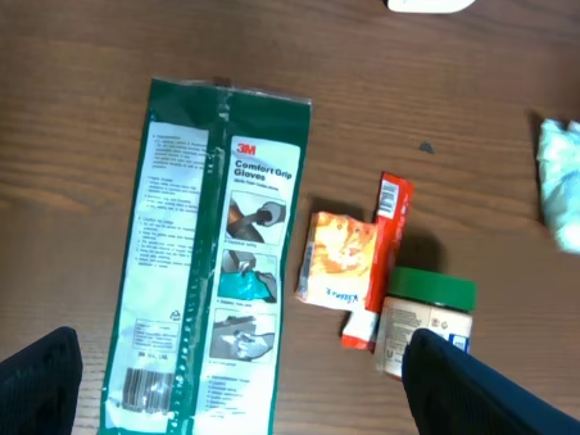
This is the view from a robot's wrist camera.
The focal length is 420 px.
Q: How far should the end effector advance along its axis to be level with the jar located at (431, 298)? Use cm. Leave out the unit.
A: 17.7
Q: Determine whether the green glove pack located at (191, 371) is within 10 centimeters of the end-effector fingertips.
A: no
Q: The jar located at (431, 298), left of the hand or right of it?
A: right
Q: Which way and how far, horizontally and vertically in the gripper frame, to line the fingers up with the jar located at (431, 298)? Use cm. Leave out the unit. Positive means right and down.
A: 14.4, 12.7
